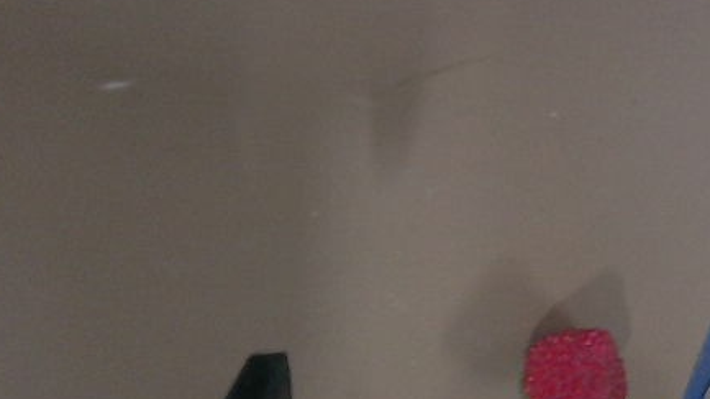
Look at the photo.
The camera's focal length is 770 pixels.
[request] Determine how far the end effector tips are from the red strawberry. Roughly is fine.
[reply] ~0.07 metres
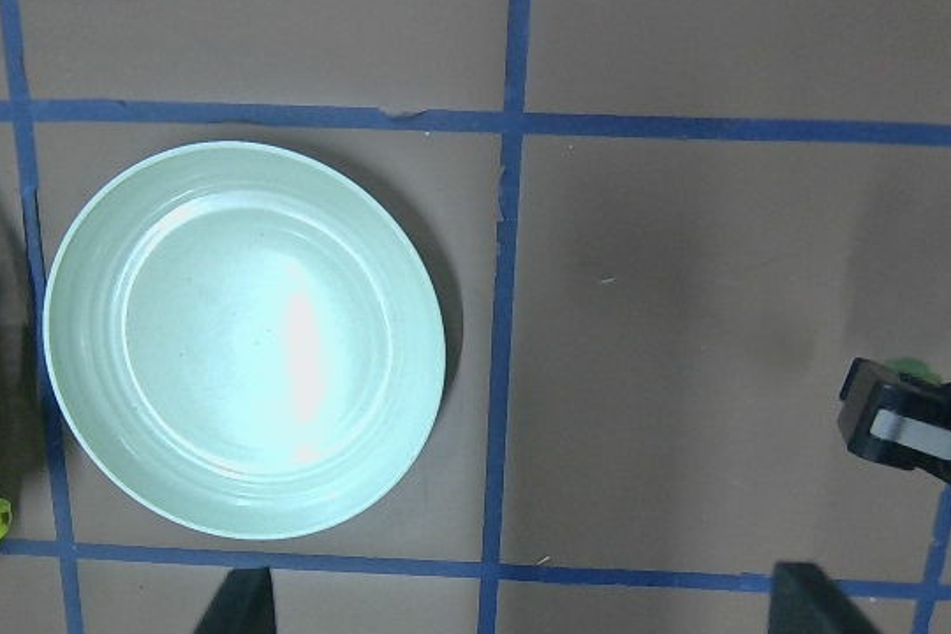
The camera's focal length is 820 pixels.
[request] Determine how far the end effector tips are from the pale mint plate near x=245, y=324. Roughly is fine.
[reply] ~0.29 metres
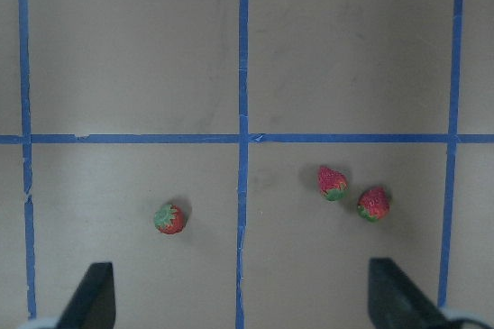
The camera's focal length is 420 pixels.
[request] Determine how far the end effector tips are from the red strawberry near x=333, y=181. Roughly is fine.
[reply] ~0.31 metres
